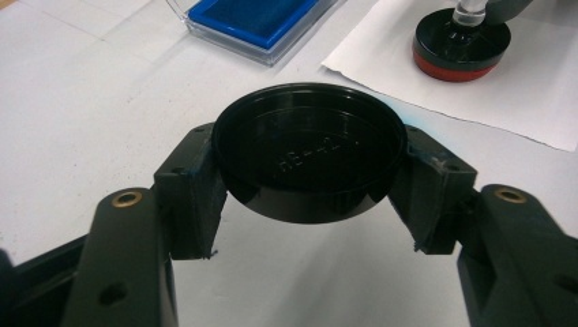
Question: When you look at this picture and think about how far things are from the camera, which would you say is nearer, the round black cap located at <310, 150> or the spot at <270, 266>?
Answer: The round black cap located at <310, 150>.

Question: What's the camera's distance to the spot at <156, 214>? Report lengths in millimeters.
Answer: 68 millimeters.

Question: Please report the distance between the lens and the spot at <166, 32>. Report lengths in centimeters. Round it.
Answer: 25 centimeters.

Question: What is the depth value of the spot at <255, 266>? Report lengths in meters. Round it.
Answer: 0.14 meters.

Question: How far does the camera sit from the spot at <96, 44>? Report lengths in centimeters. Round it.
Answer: 25 centimeters.

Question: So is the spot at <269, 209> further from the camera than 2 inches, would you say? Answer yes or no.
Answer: Yes.

